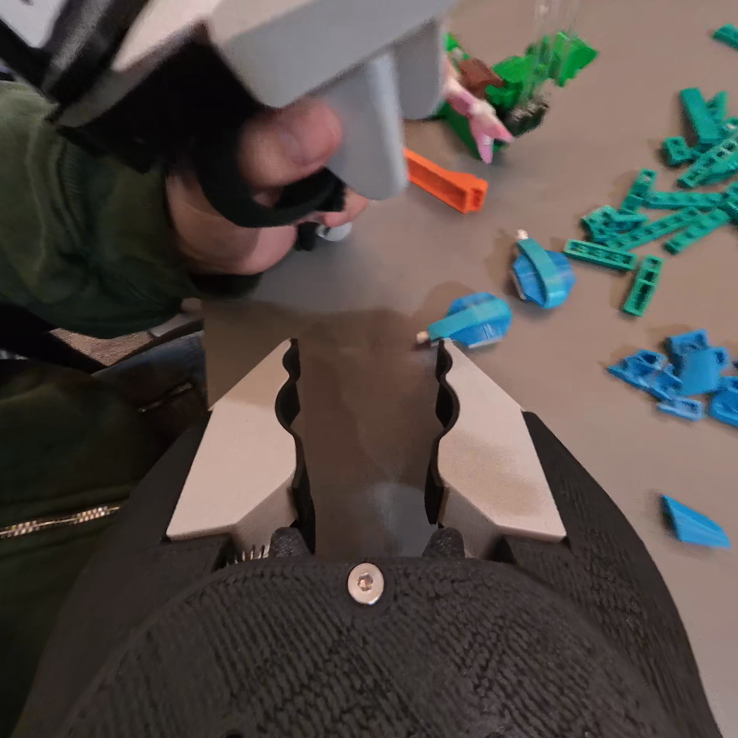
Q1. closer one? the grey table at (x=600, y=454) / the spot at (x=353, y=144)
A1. It looks like the spot at (x=353, y=144) is nearer.

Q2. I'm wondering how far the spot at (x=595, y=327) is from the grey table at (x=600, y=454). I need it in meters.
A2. About 0.060 m, straight-line.

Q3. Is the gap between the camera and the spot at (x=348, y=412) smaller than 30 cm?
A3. Yes.

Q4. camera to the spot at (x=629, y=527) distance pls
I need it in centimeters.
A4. 6.2 cm.

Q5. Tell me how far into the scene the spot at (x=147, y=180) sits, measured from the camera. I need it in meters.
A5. Maybe 0.125 m.

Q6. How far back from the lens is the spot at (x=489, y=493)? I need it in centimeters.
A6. About 6.8 cm from the camera.

